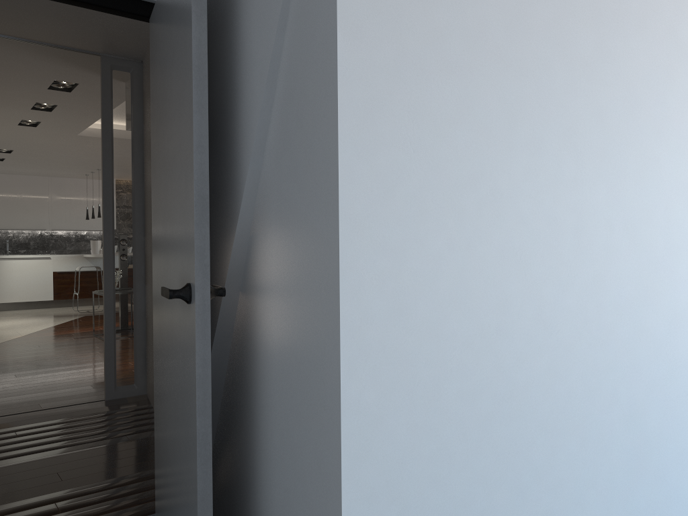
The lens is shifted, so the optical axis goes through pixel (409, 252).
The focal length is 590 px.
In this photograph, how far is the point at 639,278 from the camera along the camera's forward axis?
1.66 meters

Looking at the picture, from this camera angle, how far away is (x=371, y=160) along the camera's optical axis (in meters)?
1.22

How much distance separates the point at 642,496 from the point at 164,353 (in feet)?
5.43

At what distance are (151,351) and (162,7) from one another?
8.93ft

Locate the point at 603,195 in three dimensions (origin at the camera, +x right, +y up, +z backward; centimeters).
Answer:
(52, 15, -158)

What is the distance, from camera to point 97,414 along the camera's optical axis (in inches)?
154

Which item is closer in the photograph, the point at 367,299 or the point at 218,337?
the point at 367,299

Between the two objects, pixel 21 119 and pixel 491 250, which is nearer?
pixel 491 250

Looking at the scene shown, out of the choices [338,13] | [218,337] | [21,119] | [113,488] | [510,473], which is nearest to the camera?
[338,13]

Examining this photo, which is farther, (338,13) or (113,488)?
(113,488)

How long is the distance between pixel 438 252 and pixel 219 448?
1395mm

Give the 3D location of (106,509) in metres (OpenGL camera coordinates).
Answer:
(-1.27, -1.08, -2.48)

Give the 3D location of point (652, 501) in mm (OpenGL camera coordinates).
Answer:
(696, -713, -1690)

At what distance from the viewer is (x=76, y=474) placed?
2.87 m

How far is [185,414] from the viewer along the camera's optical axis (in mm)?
1767

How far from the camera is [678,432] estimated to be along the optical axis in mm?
1751

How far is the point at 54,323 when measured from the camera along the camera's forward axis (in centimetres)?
878

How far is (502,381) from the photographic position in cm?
140

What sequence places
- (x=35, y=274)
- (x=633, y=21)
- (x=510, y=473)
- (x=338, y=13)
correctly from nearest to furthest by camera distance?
(x=338, y=13), (x=510, y=473), (x=633, y=21), (x=35, y=274)

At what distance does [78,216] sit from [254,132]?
38.6 feet

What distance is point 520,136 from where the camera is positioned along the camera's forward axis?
1430mm

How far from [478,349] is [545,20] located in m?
0.83

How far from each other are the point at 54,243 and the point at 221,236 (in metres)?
11.7
